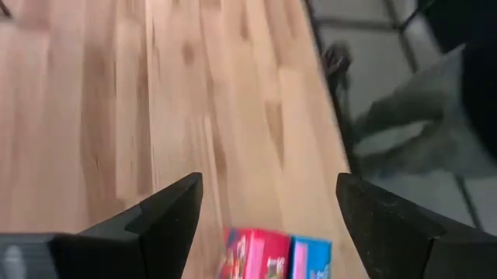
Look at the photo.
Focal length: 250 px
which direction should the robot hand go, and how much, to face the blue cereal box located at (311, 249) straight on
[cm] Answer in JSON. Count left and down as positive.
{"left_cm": -5.0, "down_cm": 12.6}
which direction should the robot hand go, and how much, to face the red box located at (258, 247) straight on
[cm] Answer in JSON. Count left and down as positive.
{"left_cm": 0.3, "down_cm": 11.5}
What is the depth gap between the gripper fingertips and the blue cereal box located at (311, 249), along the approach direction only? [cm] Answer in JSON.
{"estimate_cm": 9.7}
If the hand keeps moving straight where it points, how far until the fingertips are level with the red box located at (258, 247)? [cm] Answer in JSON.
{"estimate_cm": 8.7}
